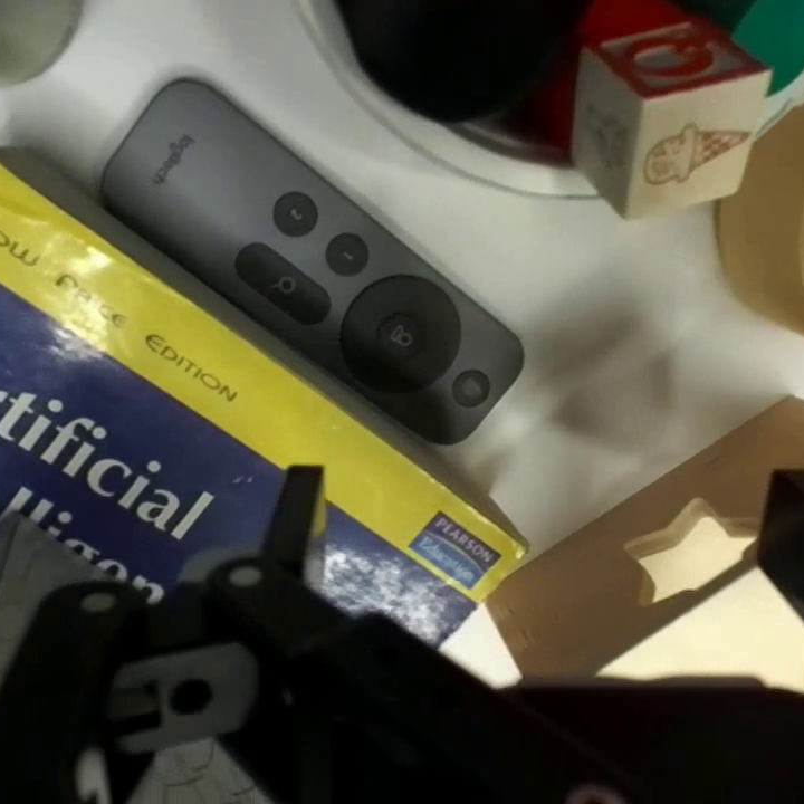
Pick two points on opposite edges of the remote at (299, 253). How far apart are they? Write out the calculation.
Real span ≈ 14.0 cm
Edge pixels: (132, 127), (498, 403)
Span in pixels = sqrt((498 - 132)^2 + (403 - 127)^2) = 458 px
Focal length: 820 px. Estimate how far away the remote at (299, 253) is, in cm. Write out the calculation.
Distance = focal length * real span / span in pixels = 820 * 14.0 / 458 = 25.1 cm
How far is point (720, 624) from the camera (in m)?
0.171
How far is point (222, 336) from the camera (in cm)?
21.5
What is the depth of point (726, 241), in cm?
26.9
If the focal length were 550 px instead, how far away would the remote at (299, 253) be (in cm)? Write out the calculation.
Distance = focal length * real span / span in pixels = 550 * 14.0 / 458 = 16.8 cm
